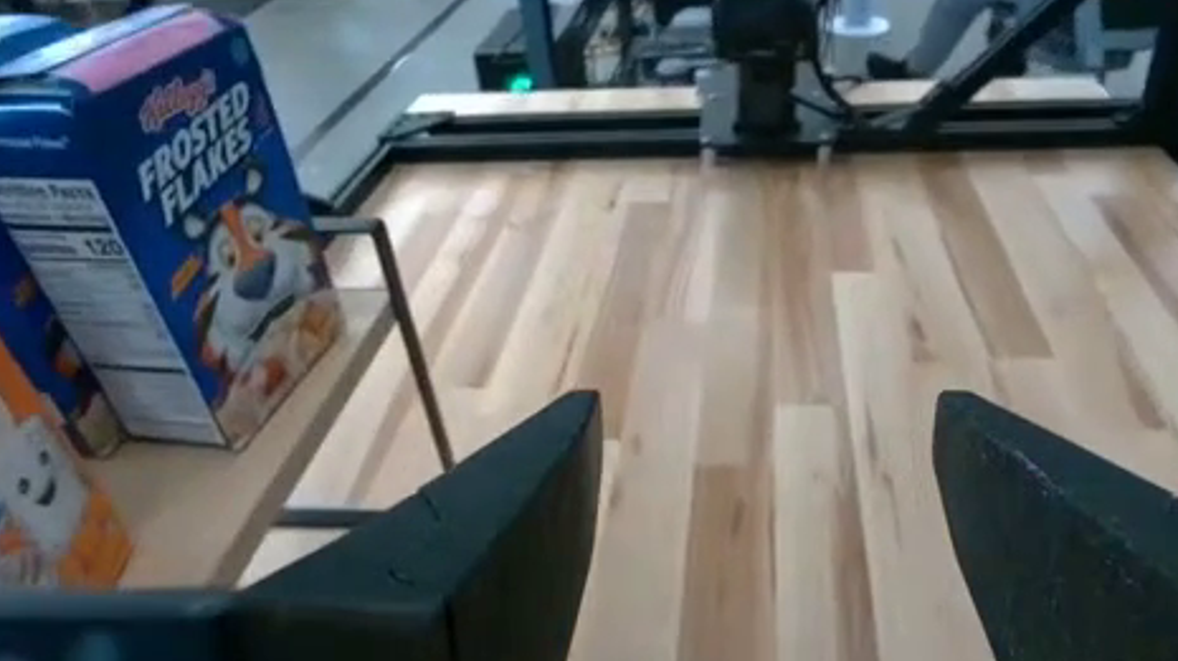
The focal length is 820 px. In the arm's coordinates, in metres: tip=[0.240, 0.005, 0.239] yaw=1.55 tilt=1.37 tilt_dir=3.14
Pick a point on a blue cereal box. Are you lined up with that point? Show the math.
Blue cereal box: pixel (117, 132)
Where the gripper would land if lowered straight down: below the picture
Offset right in the picture ~ -0.166 m
Offset up in the picture ~ 0.121 m
Picture right, in the arm's axes = (cos(yaw), sin(yaw)) = (cos(1.55), sin(1.55)) = (0.021, 1.000)
Picture up, in the arm's axes = (-sin(yaw), cos(yaw)) = (-1.000, 0.021)
Move = offset right * picture right + offset up * picture up = -0.166 * (0.021, 1.000) + 0.121 * (-1.000, 0.021) = (-0.124, -0.163) m
New position = tip + move = (0.240, 0.005) + (-0.124, -0.163) = (0.116, -0.158) m
Distance to move = sqrt((-0.124)**2 + (-0.163)**2) = 0.205 m
Lined up (within 0.02 m)? 0.205 >= 0.02, so no
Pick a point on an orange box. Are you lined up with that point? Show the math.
Orange box: pixel (3, 520)
Where the gripper would land if lowered straight down: below the picture
Offset right in the picture ~ -0.178 m
Offset up in the picture ~ 0.048 m
Picture right, in the arm's axes = (cos(yaw), sin(yaw)) = (cos(1.55), sin(1.55)) = (0.021, 1.000)
Picture up, in the arm's axes = (-sin(yaw), cos(yaw)) = (-1.000, 0.021)
Move = offset right * picture right + offset up * picture up = -0.178 * (0.021, 1.000) + 0.048 * (-1.000, 0.021) = (-0.052, -0.177) m
New position = tip + move = (0.240, 0.005) + (-0.052, -0.177) = (0.188, -0.172) m
Distance to move = sqrt((-0.052)**2 + (-0.177)**2) = 0.184 m
Lined up (within 0.02 m)? 0.184 >= 0.02, so no
